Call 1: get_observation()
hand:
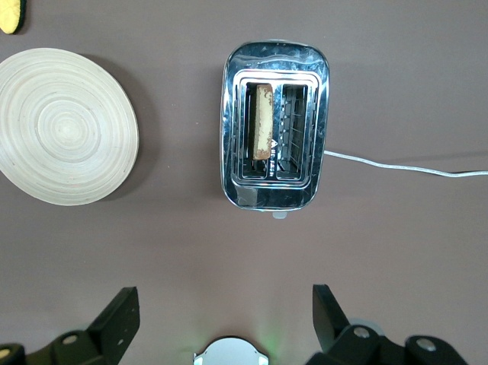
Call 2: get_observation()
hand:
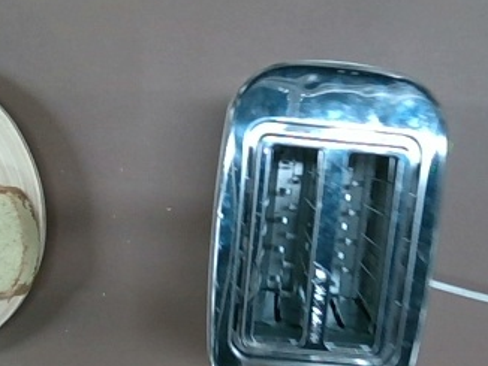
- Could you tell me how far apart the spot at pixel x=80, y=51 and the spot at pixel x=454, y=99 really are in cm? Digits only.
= 36.2
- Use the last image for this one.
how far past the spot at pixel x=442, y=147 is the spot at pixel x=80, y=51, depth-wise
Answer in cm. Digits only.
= 19.0
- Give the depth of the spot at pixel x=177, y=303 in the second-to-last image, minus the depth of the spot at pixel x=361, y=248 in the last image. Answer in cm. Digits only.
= 22.0
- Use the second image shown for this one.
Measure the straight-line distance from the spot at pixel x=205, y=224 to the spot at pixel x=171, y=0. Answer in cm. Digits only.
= 21.5
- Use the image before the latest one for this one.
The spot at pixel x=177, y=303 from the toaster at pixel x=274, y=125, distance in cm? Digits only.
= 51.3
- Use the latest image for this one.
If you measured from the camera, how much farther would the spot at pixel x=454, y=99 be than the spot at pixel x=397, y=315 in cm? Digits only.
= 15.6
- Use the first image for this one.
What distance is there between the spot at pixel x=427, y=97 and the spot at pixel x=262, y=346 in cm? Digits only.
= 69.2
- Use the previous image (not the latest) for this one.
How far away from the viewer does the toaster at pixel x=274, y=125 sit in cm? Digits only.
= 42.7
